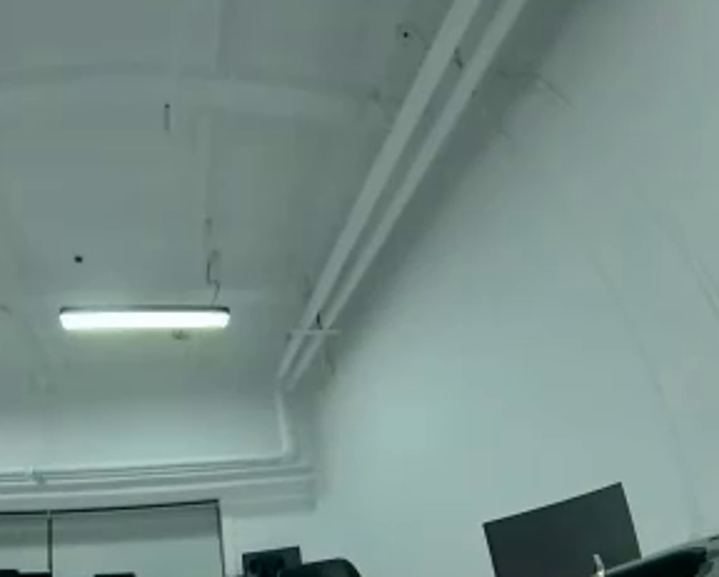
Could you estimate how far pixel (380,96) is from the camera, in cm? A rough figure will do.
233 cm
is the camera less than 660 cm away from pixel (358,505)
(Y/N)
Y
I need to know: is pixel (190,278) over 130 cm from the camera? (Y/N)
Y
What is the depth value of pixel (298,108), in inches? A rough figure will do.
87 in
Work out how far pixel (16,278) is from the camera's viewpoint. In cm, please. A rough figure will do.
228 cm
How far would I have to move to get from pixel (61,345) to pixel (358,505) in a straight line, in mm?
3163 mm
